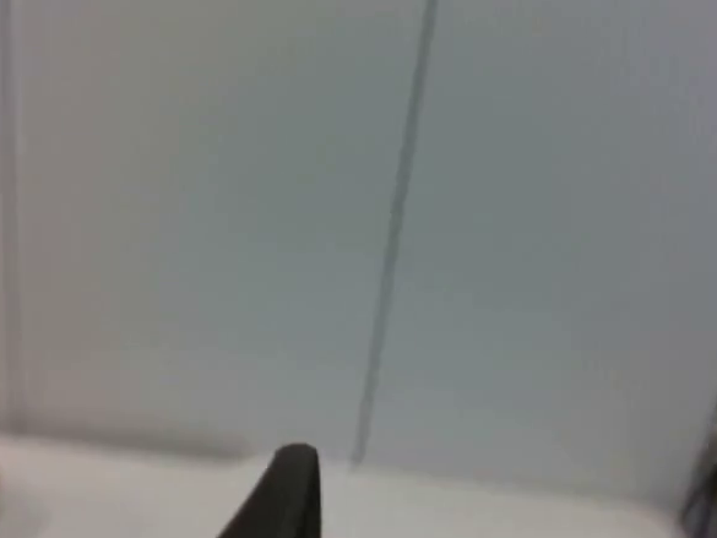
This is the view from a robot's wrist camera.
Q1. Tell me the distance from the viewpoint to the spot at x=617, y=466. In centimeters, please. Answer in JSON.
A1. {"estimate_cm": 88.6}

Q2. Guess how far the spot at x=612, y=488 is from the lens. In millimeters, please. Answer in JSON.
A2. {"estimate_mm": 897}

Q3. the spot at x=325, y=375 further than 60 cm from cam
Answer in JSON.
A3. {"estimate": true}

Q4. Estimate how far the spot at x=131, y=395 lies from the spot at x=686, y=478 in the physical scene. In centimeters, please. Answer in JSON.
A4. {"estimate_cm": 66.1}

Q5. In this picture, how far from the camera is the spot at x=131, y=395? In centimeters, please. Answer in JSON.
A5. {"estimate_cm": 85.4}

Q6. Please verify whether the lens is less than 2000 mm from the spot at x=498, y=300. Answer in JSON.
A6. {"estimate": true}

